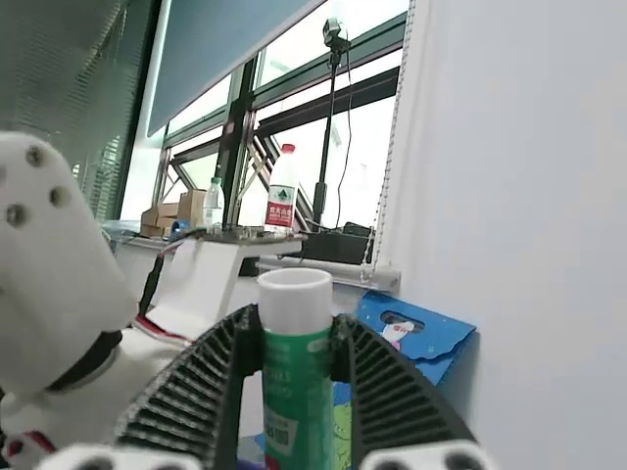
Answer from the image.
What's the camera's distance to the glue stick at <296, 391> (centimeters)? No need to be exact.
roughly 12 centimeters
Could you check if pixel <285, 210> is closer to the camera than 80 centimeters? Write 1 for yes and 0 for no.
0
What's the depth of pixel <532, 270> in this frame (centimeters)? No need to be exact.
roughly 49 centimeters
